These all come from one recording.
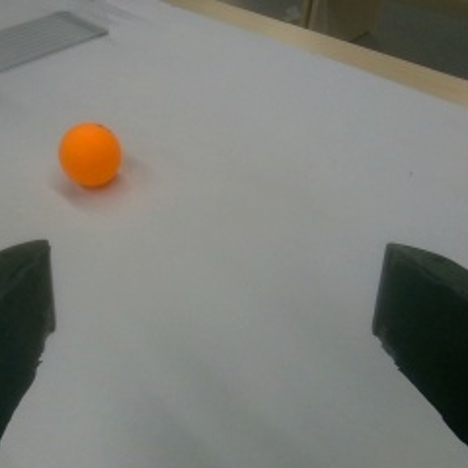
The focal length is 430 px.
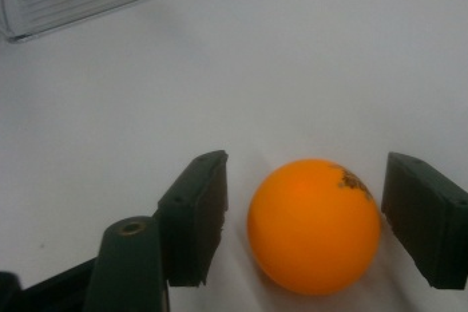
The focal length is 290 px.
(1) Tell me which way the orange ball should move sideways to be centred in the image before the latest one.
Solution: right
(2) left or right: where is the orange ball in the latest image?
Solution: right
